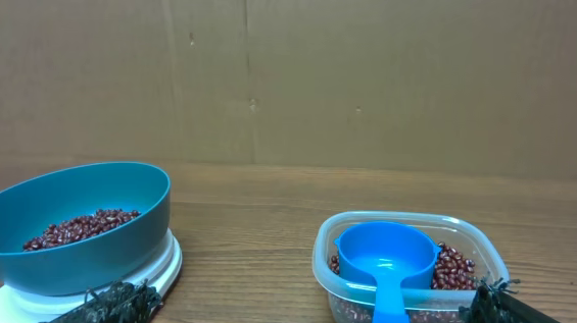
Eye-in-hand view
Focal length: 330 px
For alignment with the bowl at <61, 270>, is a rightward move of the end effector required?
no
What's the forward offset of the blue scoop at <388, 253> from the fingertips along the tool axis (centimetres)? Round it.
about 20 centimetres
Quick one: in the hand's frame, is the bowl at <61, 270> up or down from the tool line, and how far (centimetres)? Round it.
down: 10 centimetres
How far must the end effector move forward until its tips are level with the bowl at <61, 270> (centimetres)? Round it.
about 13 centimetres
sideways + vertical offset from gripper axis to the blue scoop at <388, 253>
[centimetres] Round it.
right: 8 centimetres; down: 13 centimetres
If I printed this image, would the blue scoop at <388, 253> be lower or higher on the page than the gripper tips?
higher
